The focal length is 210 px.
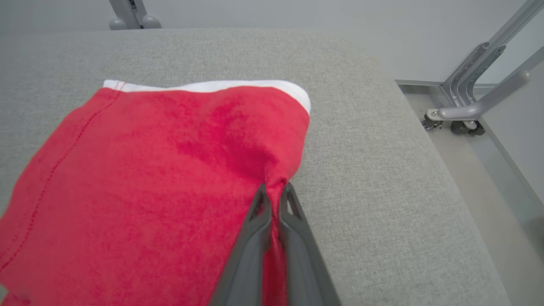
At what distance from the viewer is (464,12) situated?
498 millimetres

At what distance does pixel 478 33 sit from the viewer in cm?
54.5

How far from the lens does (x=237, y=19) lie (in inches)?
18.35

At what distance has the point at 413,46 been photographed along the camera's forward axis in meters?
0.570

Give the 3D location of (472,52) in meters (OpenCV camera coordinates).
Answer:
(0.596, -0.349, 0.590)

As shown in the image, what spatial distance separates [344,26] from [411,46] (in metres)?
0.210

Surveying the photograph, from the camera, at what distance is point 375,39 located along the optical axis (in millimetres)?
549

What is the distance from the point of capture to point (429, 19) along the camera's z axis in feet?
1.677

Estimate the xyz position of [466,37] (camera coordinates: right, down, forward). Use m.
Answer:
(0.546, -0.368, 0.554)

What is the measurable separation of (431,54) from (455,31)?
7.4 centimetres

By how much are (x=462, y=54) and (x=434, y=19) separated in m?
0.183

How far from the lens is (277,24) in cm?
49.3

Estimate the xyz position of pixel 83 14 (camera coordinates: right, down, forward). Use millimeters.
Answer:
(-381, -315, 400)

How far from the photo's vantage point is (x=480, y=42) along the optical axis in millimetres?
565

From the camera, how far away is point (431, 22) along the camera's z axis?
0.517 meters
